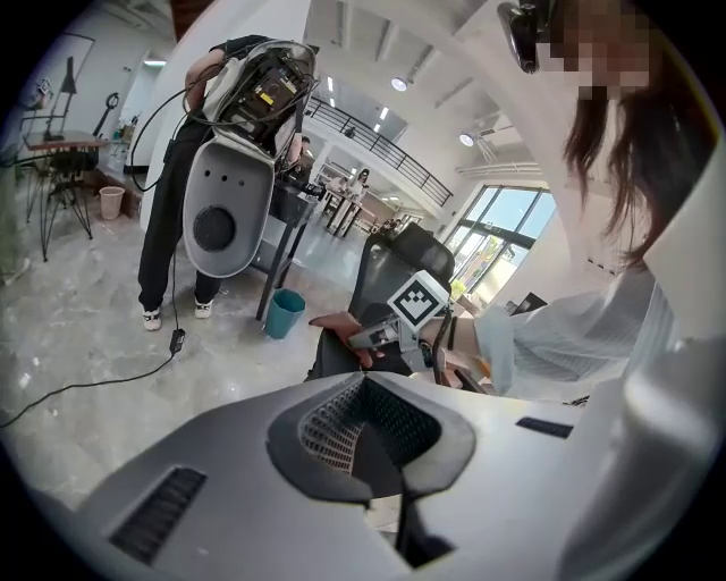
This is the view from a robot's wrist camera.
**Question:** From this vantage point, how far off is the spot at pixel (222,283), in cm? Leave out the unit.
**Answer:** 116.5

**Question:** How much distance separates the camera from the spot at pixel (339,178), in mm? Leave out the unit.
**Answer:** 4585

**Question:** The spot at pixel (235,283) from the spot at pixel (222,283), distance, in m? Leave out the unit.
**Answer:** 0.109

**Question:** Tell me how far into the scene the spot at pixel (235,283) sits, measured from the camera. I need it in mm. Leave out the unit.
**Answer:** 1260

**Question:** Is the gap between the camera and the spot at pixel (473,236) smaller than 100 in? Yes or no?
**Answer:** No

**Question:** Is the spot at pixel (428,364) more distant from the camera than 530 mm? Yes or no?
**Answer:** No

